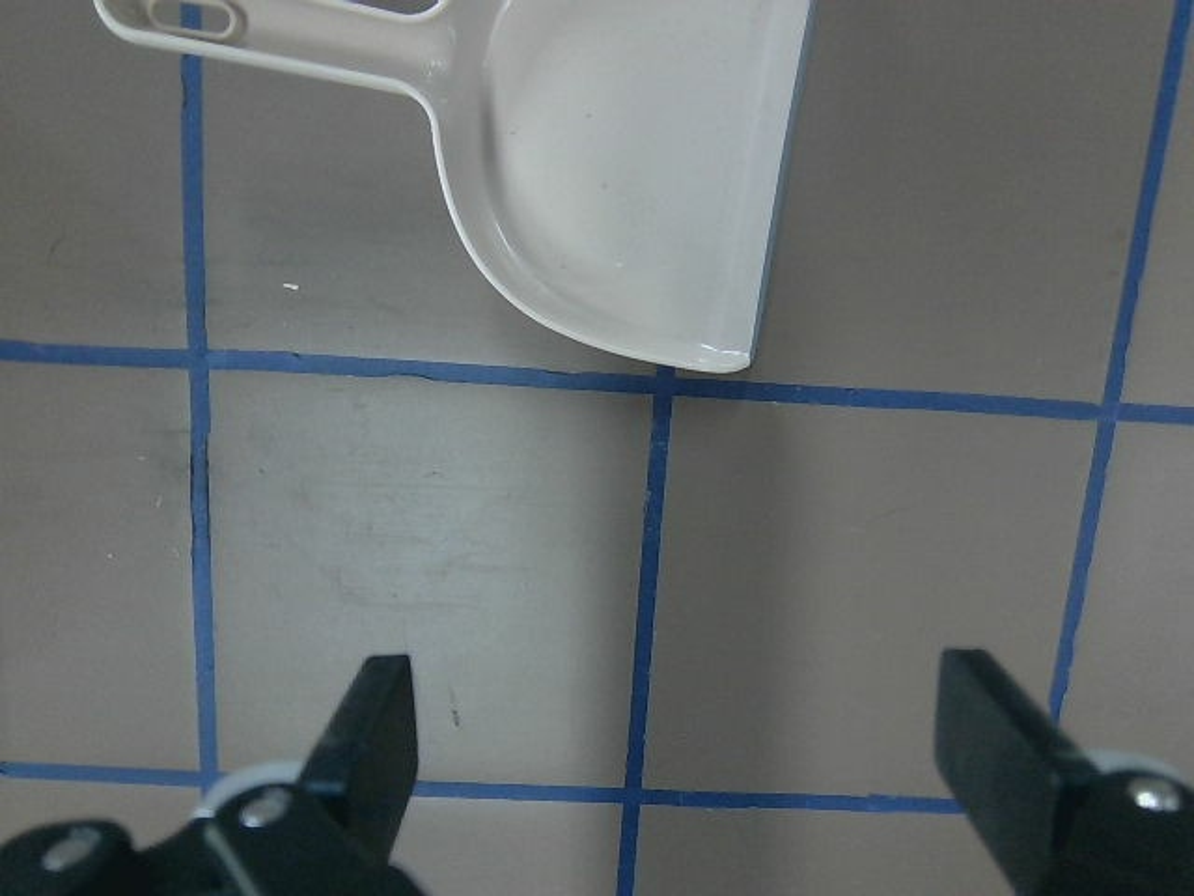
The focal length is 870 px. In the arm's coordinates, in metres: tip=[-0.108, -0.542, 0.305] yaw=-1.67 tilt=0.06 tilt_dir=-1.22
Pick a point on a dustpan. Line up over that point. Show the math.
Dustpan: at (610, 131)
Where the gripper would land: (617, 416)
Error right in the picture ≈ -0.001 m
Error up in the picture ≈ 0.142 m
Picture right, in the arm's axes = (cos(yaw), sin(yaw)) = (cos(-1.67), sin(-1.67)) = (-0.099, -0.995)
Picture up, in the arm's axes = (-sin(yaw), cos(yaw)) = (0.995, -0.099)
Move = error right × picture right + error up × picture up = -0.001 × (-0.099, -0.995) + 0.142 × (0.995, -0.099) = (0.141, -0.013) m
New position = tip + move = (-0.108, -0.542) + (0.141, -0.013) = (0.033, -0.555) m
Distance to move = √(0.141² + (-0.013)²) = 0.142 m
Lined up before moving (within 0.02 m)? 0.142 ≥ 0.02, so no
